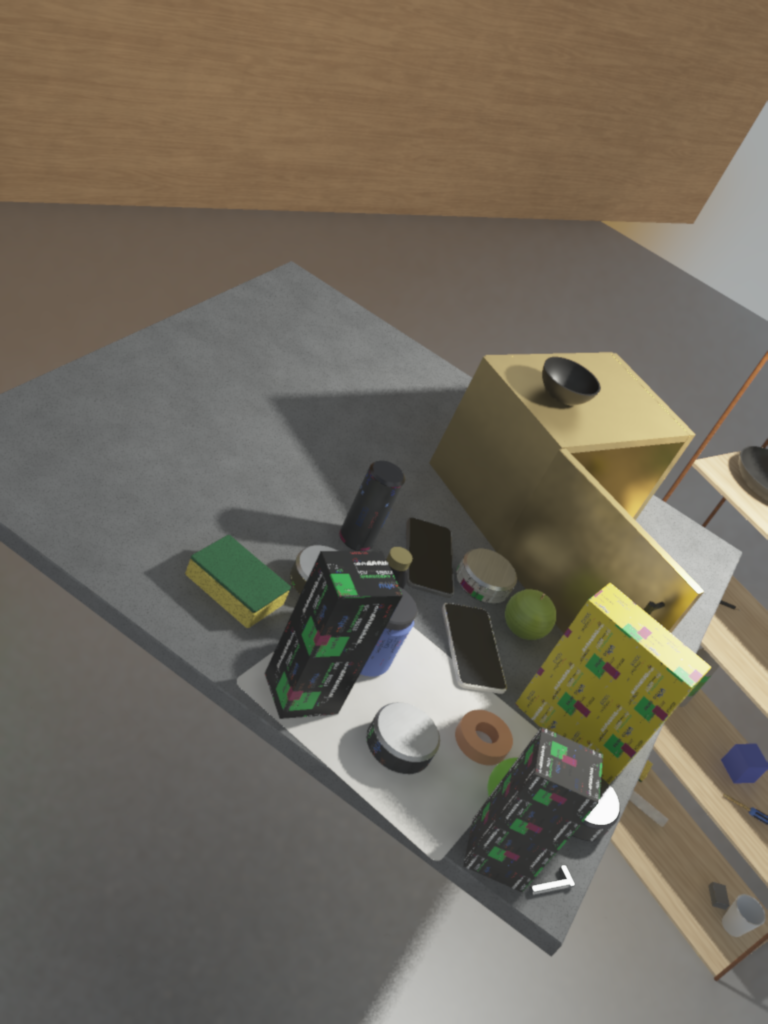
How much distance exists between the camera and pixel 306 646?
1.198 m

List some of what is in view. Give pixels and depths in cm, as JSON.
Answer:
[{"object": "can", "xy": [486, 576], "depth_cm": 153.9}]

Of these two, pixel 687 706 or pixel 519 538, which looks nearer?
pixel 519 538

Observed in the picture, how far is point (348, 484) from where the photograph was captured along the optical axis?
5.374 ft

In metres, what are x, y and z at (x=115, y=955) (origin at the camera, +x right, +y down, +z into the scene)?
(-0.480, 0.792, 1.913)

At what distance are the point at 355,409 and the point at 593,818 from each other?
0.803 m

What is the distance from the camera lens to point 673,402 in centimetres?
433.0

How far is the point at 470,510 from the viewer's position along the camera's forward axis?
1.687 m

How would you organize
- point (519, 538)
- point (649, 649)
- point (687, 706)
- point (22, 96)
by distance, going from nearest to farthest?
point (649, 649)
point (519, 538)
point (687, 706)
point (22, 96)

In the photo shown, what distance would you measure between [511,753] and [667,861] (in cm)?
138.3

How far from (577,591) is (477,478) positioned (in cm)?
25.3

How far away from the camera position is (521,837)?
3.775 ft

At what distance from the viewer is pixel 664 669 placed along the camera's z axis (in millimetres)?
1258

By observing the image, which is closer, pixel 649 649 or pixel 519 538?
pixel 649 649

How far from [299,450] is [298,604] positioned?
48.2 cm

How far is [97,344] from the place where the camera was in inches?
126.70

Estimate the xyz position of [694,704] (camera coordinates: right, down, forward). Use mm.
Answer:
(734, 455, 2534)

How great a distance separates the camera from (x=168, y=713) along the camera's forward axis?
2.335 metres
